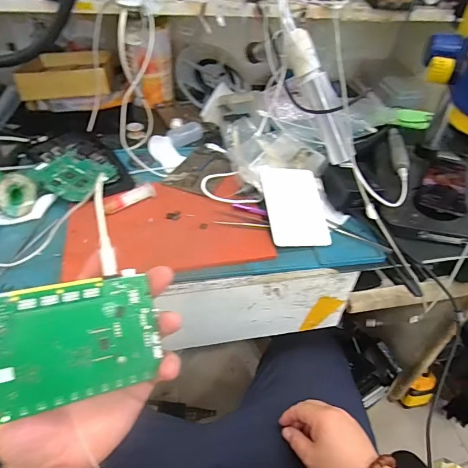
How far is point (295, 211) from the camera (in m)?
0.590
